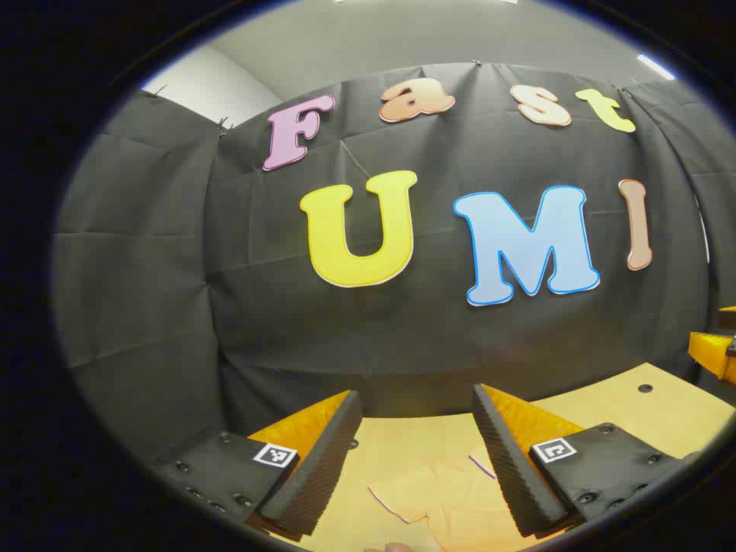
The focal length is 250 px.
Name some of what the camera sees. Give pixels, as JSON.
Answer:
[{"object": "shirt", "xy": [453, 498]}, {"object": "table", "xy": [614, 406]}]

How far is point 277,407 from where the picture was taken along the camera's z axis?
0.731m

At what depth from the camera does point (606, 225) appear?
42.2 cm

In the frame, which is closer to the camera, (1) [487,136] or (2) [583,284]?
(2) [583,284]

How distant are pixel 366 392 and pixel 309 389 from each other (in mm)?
191

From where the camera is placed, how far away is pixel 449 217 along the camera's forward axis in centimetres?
63.4

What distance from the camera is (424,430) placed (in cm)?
53.3

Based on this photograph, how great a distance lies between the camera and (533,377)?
0.539 m

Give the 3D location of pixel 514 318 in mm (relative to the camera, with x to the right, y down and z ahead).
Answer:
(383, 129, 554)

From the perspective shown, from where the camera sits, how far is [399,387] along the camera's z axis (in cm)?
63.5

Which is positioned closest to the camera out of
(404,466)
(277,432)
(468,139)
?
(277,432)

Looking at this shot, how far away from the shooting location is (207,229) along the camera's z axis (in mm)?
818

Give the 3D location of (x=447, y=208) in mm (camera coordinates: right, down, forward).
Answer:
(215, -218, 635)

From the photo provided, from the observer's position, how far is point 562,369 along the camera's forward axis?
0.509 meters

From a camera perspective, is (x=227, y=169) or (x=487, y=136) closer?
(x=487, y=136)

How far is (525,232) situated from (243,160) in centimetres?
106.2

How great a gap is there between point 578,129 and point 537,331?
29.28 inches

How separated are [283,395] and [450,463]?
1.928ft
